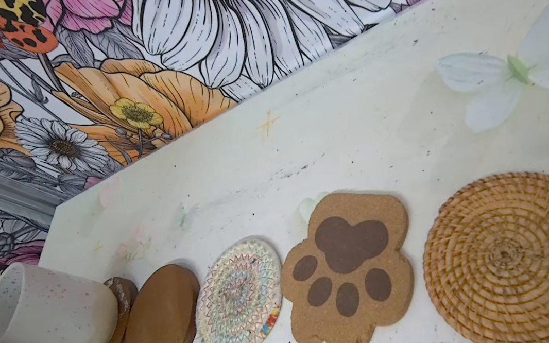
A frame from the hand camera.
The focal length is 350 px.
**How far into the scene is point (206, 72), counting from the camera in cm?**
48.3 centimeters

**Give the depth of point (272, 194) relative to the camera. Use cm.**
35.8 centimeters

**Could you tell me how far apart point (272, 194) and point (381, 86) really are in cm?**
14.2 centimeters

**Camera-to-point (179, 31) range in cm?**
44.0 centimeters

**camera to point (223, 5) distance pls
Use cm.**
40.7 centimeters

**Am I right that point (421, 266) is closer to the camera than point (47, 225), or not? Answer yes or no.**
Yes

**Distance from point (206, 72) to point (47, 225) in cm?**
51.9 centimeters

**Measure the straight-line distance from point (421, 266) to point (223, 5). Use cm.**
32.0 centimeters

